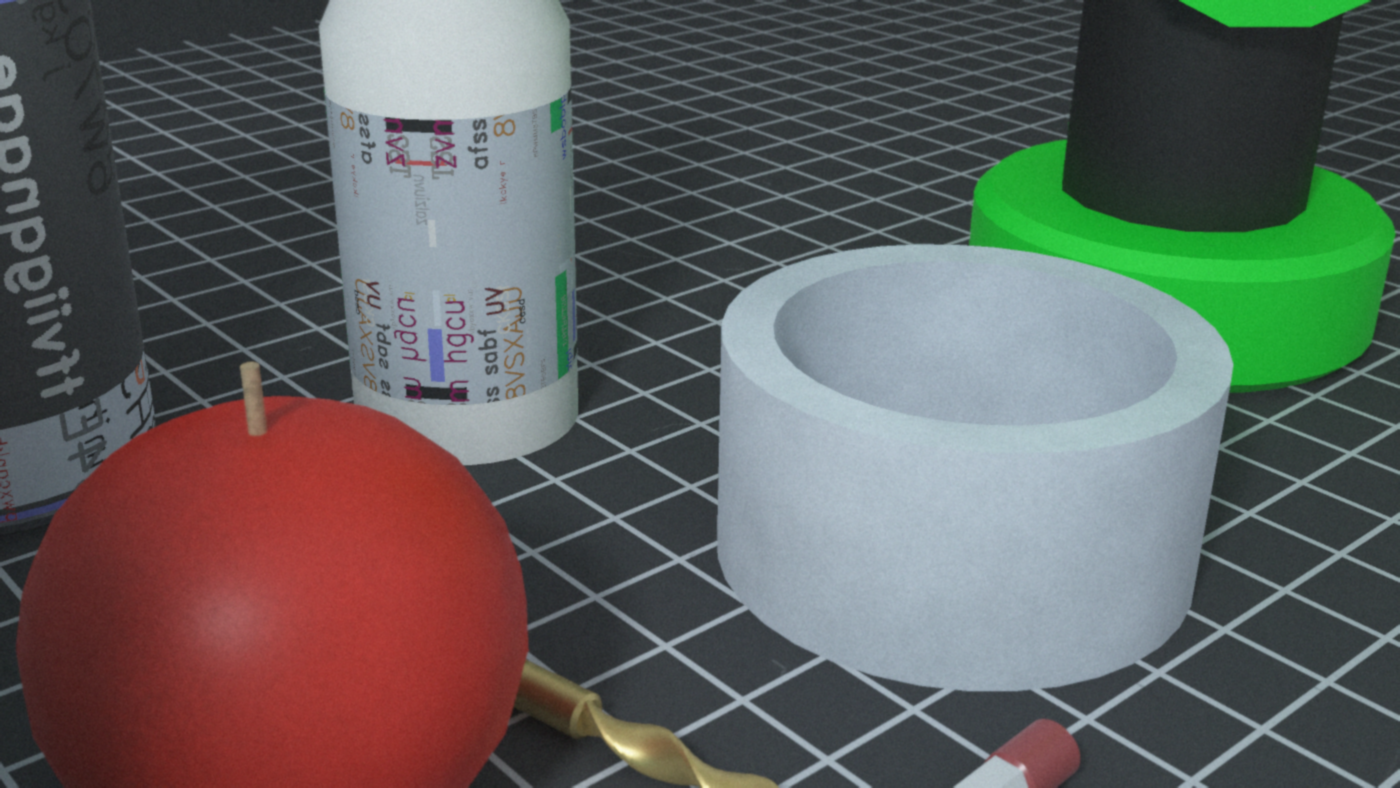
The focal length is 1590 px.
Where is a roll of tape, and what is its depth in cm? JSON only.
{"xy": [966, 504], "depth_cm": 26.7}
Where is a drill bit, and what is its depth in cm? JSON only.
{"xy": [619, 735], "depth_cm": 26.1}
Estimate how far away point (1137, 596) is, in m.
0.284
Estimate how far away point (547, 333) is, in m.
0.352
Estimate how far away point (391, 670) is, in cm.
21.0
